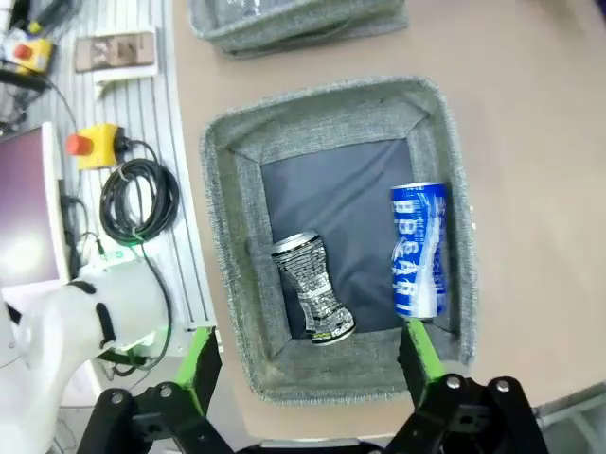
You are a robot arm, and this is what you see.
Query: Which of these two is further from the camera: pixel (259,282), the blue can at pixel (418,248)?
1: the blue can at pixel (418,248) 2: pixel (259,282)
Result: 2: pixel (259,282)
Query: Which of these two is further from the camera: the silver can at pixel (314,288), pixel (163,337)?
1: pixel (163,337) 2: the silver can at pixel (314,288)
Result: 1: pixel (163,337)
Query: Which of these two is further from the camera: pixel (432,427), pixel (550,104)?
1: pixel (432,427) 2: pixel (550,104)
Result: 2: pixel (550,104)
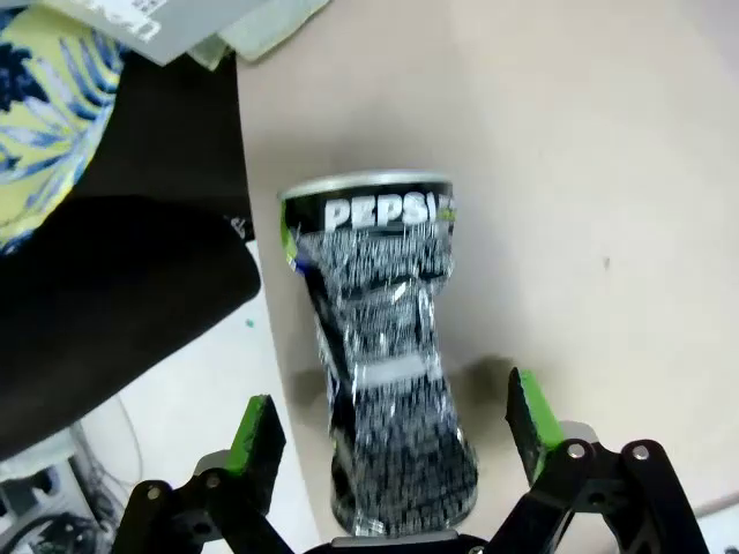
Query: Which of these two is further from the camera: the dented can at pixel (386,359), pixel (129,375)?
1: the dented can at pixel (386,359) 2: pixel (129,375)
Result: 2: pixel (129,375)
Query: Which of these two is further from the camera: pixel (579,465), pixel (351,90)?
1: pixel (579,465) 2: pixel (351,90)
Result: 2: pixel (351,90)
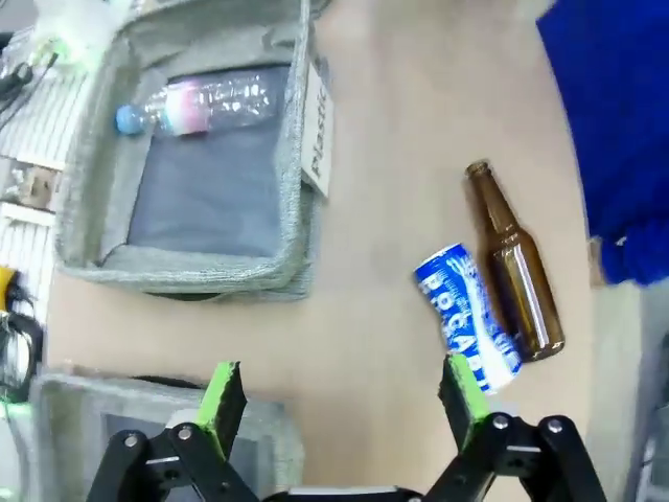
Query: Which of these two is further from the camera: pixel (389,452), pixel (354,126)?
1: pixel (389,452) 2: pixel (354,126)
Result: 2: pixel (354,126)
